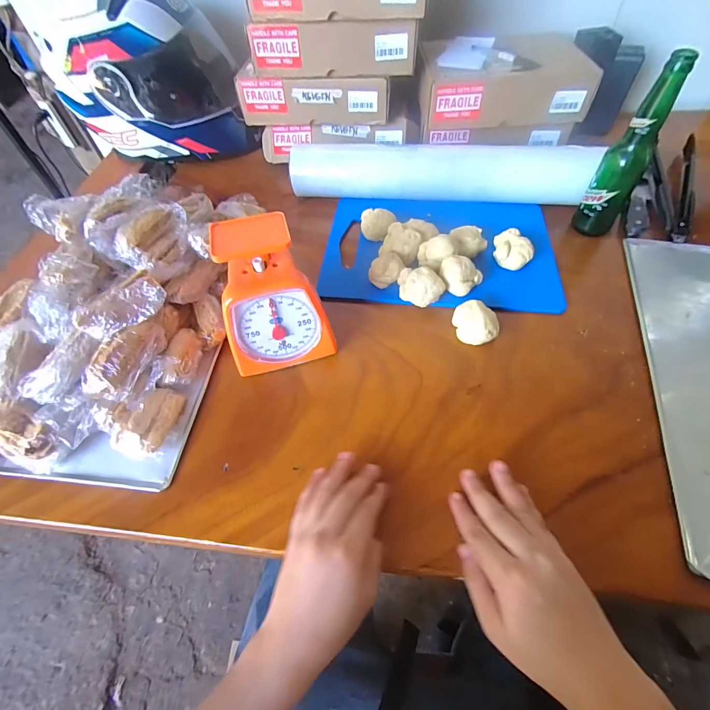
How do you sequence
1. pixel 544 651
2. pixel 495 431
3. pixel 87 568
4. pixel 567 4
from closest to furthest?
1. pixel 544 651
2. pixel 495 431
3. pixel 567 4
4. pixel 87 568

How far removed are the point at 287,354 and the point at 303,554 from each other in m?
0.224

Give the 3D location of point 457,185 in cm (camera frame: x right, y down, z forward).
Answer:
(16.9, -27.9, 59.1)

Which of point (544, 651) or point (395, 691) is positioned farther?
point (395, 691)

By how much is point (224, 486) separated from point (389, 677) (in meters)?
0.315

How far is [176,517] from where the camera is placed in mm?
349

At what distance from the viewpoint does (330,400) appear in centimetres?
41.9

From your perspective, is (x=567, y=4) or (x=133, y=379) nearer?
(x=133, y=379)

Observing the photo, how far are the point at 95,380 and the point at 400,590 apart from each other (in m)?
0.882

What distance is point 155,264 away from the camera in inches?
16.90

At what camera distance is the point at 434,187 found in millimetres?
600

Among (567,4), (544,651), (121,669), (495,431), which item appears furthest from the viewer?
(121,669)

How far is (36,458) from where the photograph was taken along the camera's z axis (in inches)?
14.42

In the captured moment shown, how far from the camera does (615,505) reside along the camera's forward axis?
1.126 ft

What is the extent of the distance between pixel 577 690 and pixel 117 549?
1187 mm

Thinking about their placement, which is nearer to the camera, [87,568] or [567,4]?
[567,4]

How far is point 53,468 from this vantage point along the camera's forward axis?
0.380 meters

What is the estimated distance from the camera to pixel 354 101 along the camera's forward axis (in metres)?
0.619

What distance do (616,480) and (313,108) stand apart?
706mm

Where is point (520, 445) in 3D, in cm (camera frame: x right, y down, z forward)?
(17.4, 9.6, 37.8)

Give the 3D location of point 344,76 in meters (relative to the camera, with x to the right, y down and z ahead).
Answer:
(-0.017, -0.459, 0.591)

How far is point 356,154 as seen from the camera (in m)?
0.598

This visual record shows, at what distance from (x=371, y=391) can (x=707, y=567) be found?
0.330 meters
